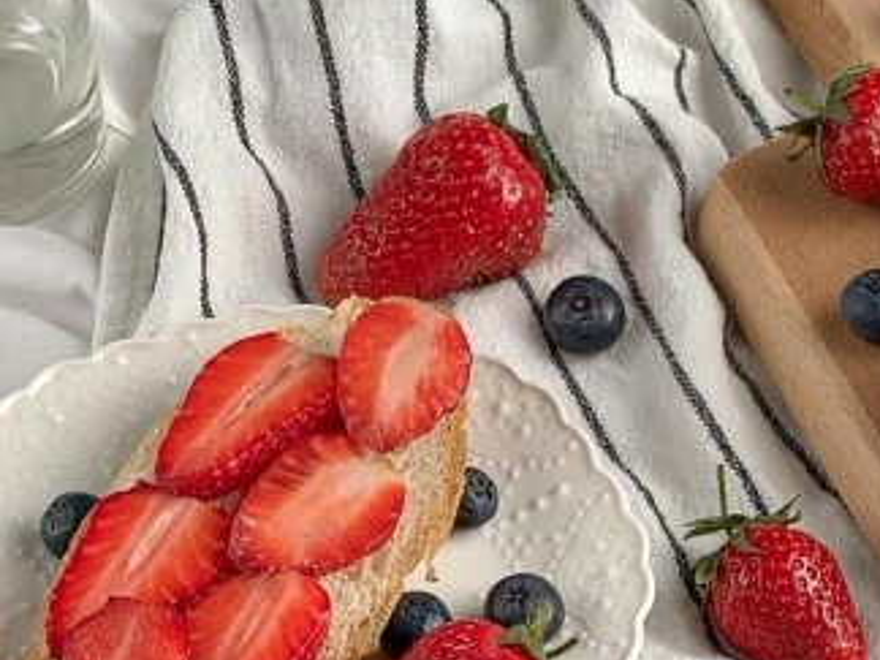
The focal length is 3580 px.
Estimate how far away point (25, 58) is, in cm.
74.9
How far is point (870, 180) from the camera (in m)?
0.75
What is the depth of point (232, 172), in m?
0.76
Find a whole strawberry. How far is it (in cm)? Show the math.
Pixel: (444, 213)
Edge pixels: (321, 294), (541, 150)
Span in the image = sqrt((541 - 321)^2 + (294 - 150)^2) = 263 px
True span ≈ 5.4 cm
Depth = focal length * true span / span in the image = 3580 * 5.4 / 263 = 73.5 cm
